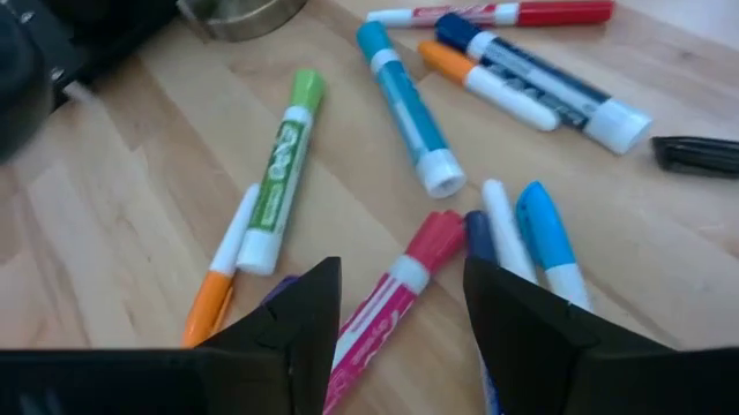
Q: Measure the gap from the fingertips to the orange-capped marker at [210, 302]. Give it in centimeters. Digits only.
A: 11.4
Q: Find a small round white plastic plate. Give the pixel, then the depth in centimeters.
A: No small round white plastic plate in this image.
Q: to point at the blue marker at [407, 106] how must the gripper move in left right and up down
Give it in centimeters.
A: 0.7 right, 4.1 up
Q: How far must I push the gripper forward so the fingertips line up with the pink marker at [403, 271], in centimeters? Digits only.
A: 3.9
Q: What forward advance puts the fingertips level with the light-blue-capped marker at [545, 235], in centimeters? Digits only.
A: 4.1
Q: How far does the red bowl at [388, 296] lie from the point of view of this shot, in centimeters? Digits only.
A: Not in view.
